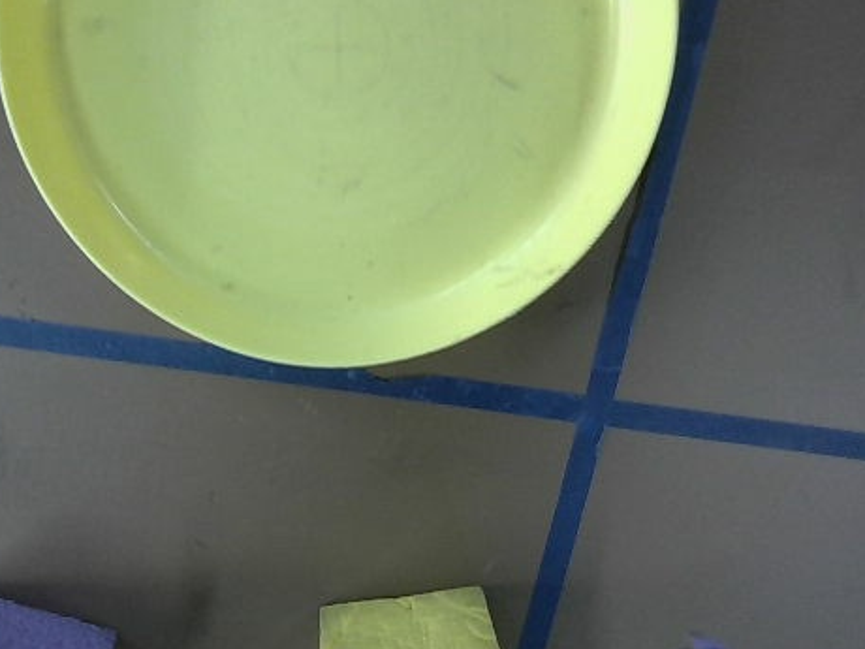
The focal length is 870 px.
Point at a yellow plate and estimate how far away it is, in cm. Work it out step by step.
Location: (335, 128)
Endpoints: (15, 133), (653, 133)
Span in pixels = 653 − 15 = 638 px
Actual span ≈ 17.9 cm
Depth = focal length × actual span ÷ span in pixels = 870 × 17.9 ÷ 638 = 24.4 cm
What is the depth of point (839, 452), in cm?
29.9
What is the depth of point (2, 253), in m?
0.268
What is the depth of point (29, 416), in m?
0.284
